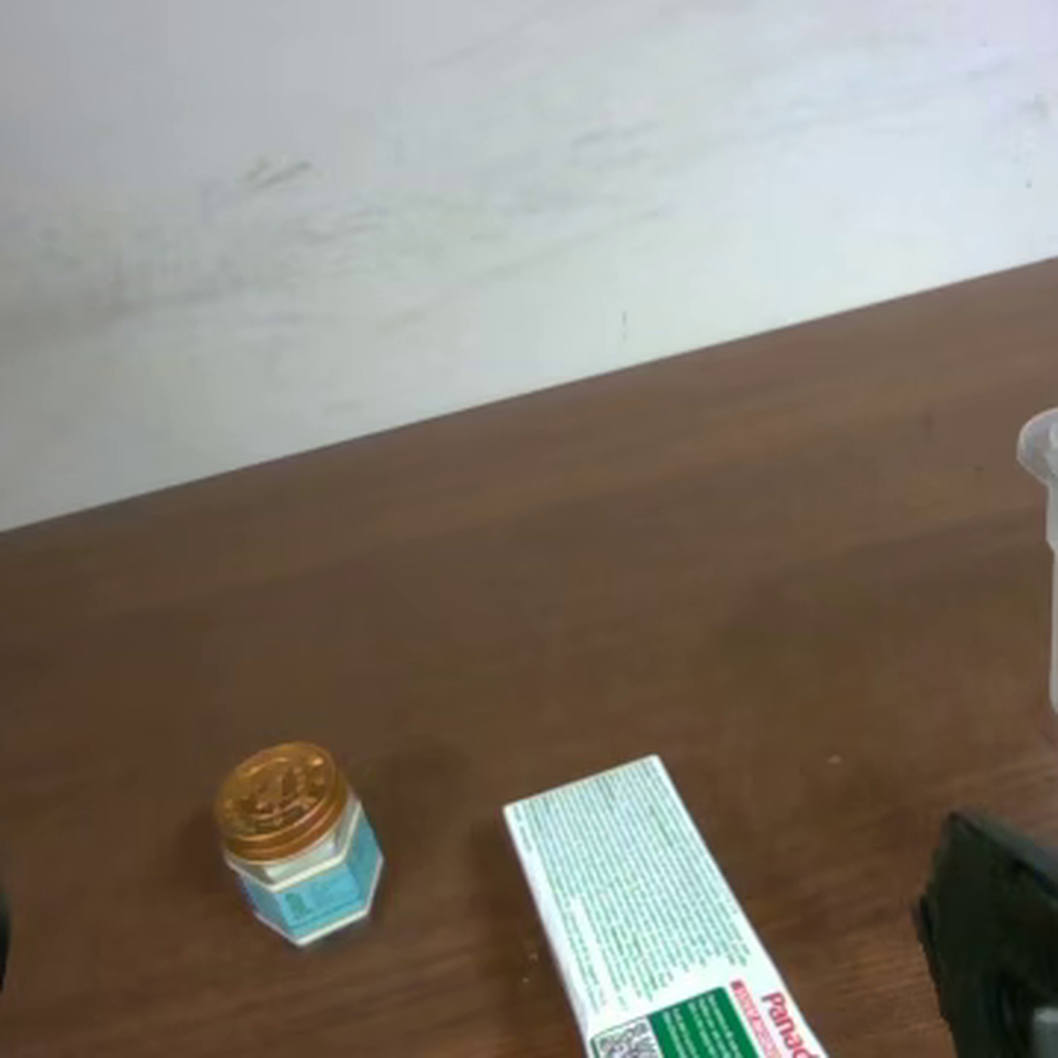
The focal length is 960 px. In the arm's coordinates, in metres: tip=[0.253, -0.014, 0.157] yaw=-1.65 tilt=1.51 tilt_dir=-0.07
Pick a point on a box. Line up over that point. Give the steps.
Box: pixel (668, 974)
Going straight down, the gripper lands: below the image
Error right in the image ≈ 0.018 m
Error up in the image ≈ 0.079 m
Image right, in the arm's axes = (cos(yaw), sin(yaw)) = (cos(-1.65), sin(-1.65)) = (-0.079, -0.997)
Image up, in the arm's axes = (-sin(yaw), cos(yaw)) = (0.997, -0.079)
Move = error right × image right + error up × image up = 0.018 × (-0.079, -0.997) + 0.079 × (0.997, -0.079) = (0.077, -0.024) m
New position = tip + move = (0.253, -0.014) + (0.077, -0.024) = (0.330, -0.038) m
Length of the move = √(0.077² + (-0.024)²) = 0.081 m
Lined up before the move (within 0.02 m)? 0.081 ≥ 0.02, so no
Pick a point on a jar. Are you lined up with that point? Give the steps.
Jar: pixel (304, 856)
Going straight down, the gripper lands: below the image
Error right in the image ≈ -0.078 m
Error up in the image ≈ 0.127 m
Image right, in the arm's axes = (cos(yaw), sin(yaw)) = (cos(-1.65), sin(-1.65)) = (-0.079, -0.997)
Image up, in the arm's axes = (-sin(yaw), cos(yaw)) = (0.997, -0.079)
Move = error right × image right + error up × image up = -0.078 × (-0.079, -0.997) + 0.127 × (0.997, -0.079) = (0.133, 0.068) m
New position = tip + move = (0.253, -0.014) + (0.133, 0.068) = (0.386, 0.054) m
Length of the move = √(0.133² + 0.068²) = 0.149 m
Lined up (within 0.02 m)? 0.149 ≥ 0.02, so no
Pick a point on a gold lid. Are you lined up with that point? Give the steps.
Gold lid: pixel (283, 789)
Going straight down, the gripper lands: below the image
Error right in the image ≈ -0.085 m
Error up in the image ≈ 0.145 m
Image right, in the arm's axes = (cos(yaw), sin(yaw)) = (cos(-1.65), sin(-1.65)) = (-0.079, -0.997)
Image up, in the arm's axes = (-sin(yaw), cos(yaw)) = (0.997, -0.079)
Move = error right × image right + error up × image up = -0.085 × (-0.079, -0.997) + 0.145 × (0.997, -0.079) = (0.151, 0.073) m
New position = tip + move = (0.253, -0.014) + (0.151, 0.073) = (0.404, 0.059) m
Length of the move = √(0.151² + 0.073²) = 0.168 m
Lined up (within 0.02 m)? 0.168 ≥ 0.02, so no
